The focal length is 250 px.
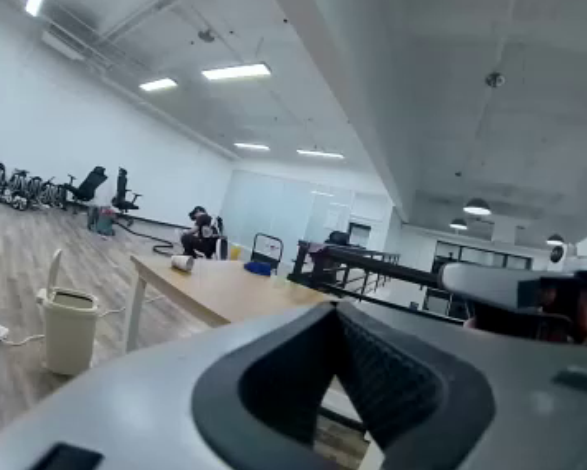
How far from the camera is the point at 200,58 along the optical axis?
13.191ft

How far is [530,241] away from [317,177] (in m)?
6.54

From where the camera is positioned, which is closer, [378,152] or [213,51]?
[378,152]

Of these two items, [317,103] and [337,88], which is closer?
[337,88]

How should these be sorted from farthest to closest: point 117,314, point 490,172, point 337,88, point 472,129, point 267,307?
point 490,172 → point 472,129 → point 117,314 → point 337,88 → point 267,307

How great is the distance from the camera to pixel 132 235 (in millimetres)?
4601

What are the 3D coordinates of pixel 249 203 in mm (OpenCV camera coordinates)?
(-1314, -911, 7416)

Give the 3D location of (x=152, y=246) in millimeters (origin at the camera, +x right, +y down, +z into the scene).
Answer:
(-2541, 277, 4355)

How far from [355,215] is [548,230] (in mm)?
5794

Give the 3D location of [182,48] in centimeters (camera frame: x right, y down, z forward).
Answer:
(-227.1, -340.4, 377.3)

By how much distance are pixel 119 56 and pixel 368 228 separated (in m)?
7.09

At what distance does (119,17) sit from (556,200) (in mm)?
10427

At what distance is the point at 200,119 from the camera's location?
6.29m

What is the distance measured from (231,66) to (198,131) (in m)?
4.05

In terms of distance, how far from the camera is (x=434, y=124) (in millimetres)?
3826

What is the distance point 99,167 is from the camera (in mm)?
4825

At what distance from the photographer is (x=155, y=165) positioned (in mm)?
6092

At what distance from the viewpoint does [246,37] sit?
3.14 m

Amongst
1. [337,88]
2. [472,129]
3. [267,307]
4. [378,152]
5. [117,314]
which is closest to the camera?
[267,307]

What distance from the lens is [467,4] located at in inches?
57.45

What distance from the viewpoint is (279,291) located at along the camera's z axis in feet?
4.41

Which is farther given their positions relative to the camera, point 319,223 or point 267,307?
point 319,223

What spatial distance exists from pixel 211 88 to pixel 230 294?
5.73m
